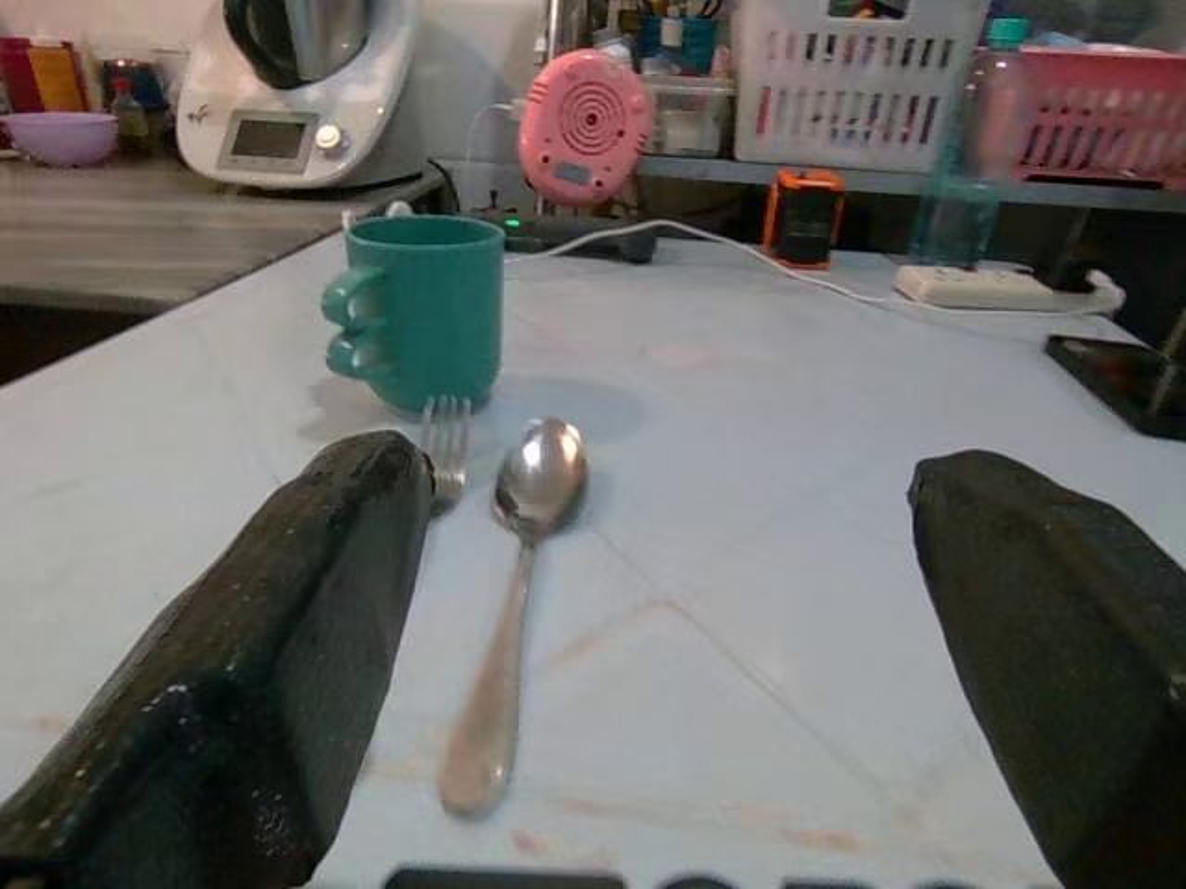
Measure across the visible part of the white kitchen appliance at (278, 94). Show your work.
Real size ≈ 29.3 cm
Endpoints: (182, 94), (406, 94)
Apparent size = 406 - 182 = 224 px
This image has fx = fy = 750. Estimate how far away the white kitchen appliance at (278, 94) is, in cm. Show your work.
Distance from the camera = focal length × real size / apparent size = 750 × 29.3 / 224 = 98.1 cm
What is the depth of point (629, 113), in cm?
76.4
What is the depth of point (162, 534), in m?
0.29
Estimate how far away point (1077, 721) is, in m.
0.07
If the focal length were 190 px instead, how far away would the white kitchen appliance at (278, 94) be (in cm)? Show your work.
Distance from the camera = focal length × real size / apparent size = 190 × 29.3 / 224 = 24.9 cm
